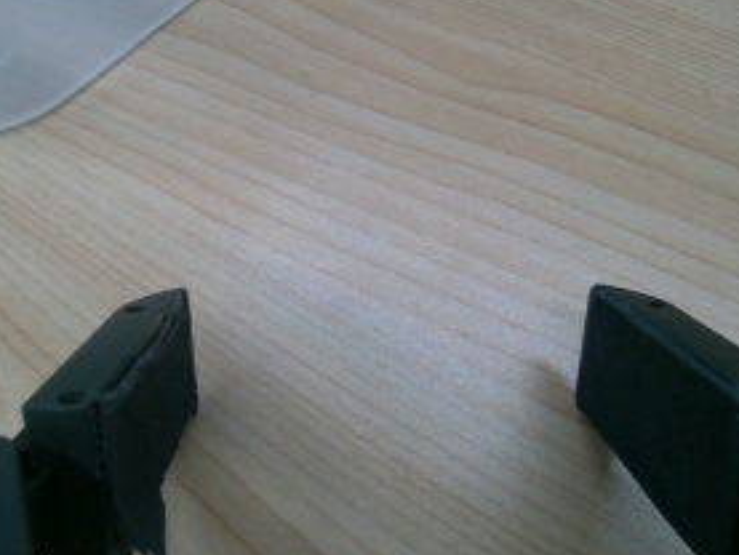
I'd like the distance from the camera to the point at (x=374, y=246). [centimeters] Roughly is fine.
About 12 cm from the camera.
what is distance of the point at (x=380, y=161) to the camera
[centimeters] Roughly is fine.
14 cm or so.
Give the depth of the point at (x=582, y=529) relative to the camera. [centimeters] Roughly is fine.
It's about 10 cm away.
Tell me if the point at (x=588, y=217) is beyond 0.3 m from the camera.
no
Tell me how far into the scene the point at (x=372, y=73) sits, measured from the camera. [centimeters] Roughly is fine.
Depth: 15 cm.
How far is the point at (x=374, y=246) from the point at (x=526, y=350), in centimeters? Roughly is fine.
Close to 4 cm.
